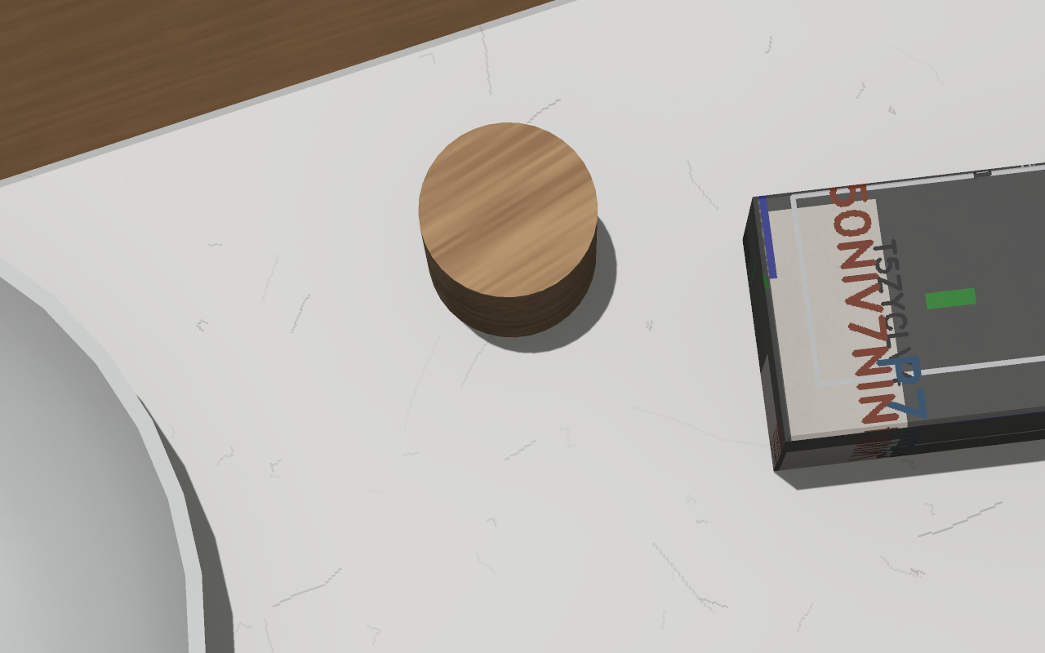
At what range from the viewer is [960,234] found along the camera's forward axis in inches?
23.04

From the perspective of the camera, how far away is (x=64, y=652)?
0.602 m

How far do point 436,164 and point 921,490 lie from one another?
0.113 m

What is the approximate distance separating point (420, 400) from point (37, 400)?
0.241 ft

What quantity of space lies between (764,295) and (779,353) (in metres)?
0.012

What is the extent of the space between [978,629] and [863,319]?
69mm

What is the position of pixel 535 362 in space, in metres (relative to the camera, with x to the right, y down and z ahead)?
(0.002, 0.007, 0.620)

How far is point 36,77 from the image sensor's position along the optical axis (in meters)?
1.340

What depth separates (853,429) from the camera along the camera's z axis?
57.9cm

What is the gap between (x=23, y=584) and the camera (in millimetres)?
608

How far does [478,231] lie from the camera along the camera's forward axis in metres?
0.586

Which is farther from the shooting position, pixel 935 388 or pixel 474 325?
pixel 474 325

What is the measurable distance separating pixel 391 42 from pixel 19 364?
0.752 meters

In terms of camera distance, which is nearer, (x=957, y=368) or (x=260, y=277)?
(x=957, y=368)

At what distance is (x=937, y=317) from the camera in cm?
58.2

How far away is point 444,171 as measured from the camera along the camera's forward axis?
1.929ft

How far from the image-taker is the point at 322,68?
133.9 centimetres

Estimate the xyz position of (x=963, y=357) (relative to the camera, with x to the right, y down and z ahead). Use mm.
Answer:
(80, 6, 581)

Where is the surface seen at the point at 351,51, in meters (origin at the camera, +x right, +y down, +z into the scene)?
(-0.071, -0.115, 1.340)

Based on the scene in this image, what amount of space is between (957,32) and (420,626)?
0.516 feet

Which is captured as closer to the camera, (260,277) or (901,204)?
(901,204)
